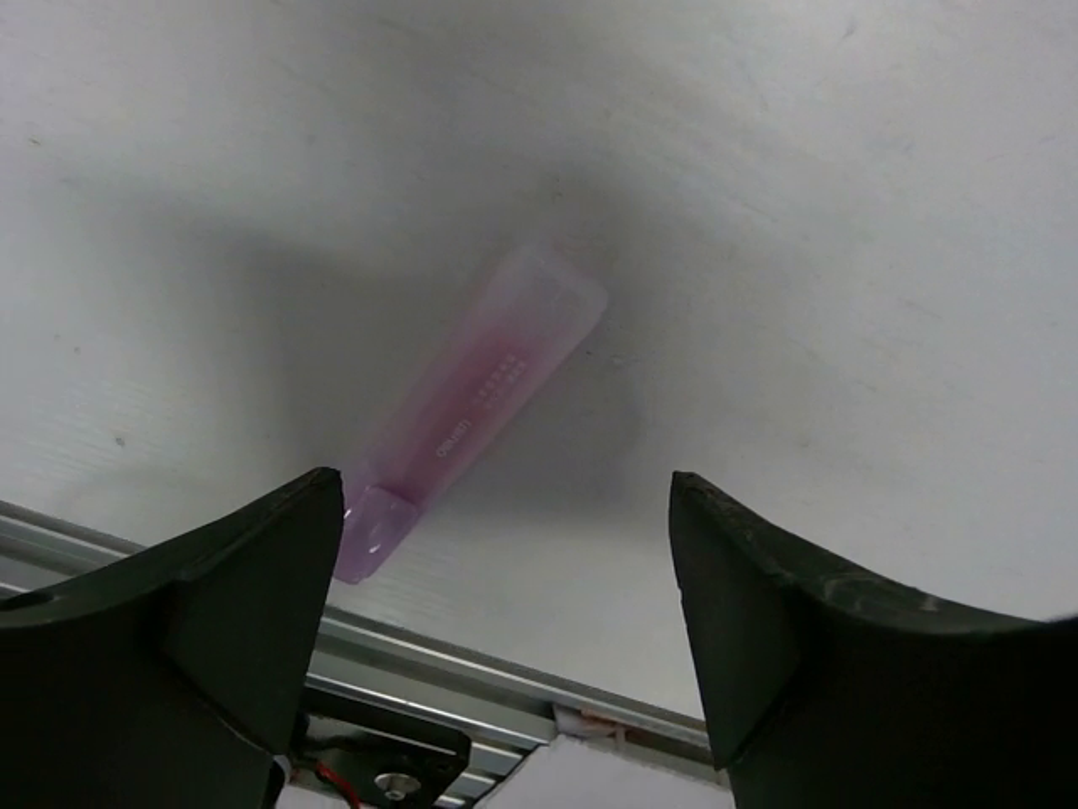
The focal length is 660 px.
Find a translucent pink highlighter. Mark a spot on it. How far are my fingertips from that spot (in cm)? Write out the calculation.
Where the fingertips would meet: pixel (502, 485), depth ≈ 14.9 cm
Translucent pink highlighter: pixel (480, 405), depth ≈ 15.4 cm
Forward = object depth - fingertip depth = 15.4 - 14.9 = 0.5 cm
Right of the fingertips ≈ -0.5 cm
Down from the fingertips ≈ -1.8 cm
Straight-line distance = √(forward² + right² + down²) = √(0.5² + (-0.5)² + (-1.8)²) = 1.9 cm
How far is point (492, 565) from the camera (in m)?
0.205
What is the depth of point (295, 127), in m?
0.128
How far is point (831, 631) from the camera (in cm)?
6.7
